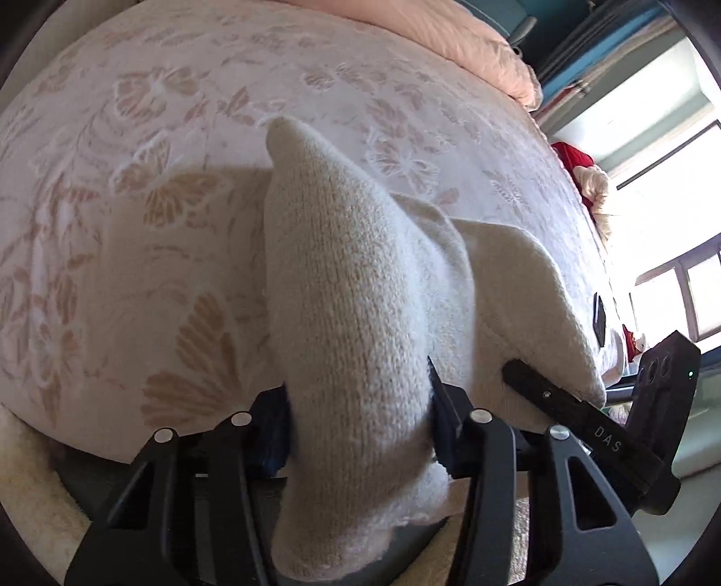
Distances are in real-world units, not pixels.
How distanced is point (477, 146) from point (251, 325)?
0.525m

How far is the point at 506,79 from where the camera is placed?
2.941 ft

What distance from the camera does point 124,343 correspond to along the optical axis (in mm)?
129

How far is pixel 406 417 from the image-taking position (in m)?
0.086

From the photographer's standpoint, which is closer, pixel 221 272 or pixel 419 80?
pixel 221 272

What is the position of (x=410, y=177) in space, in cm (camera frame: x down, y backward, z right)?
(-13.9, -30.9, 6.1)

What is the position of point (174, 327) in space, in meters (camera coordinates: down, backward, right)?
(0.022, -0.149, -0.119)

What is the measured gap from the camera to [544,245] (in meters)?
0.444

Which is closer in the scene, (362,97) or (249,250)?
(249,250)

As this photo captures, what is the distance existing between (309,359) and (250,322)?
0.099 metres

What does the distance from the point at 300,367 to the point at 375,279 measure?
0.137 feet

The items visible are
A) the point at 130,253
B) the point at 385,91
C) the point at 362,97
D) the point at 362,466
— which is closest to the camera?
the point at 362,466

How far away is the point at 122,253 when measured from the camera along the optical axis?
14.3 cm

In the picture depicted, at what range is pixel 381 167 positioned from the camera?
290 millimetres

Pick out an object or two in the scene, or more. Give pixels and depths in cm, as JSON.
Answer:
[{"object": "pink flowered bedspread", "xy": [158, 135], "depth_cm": 18.2}]

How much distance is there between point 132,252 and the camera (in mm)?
147

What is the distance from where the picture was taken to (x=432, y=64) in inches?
24.37

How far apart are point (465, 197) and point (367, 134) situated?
0.523 ft
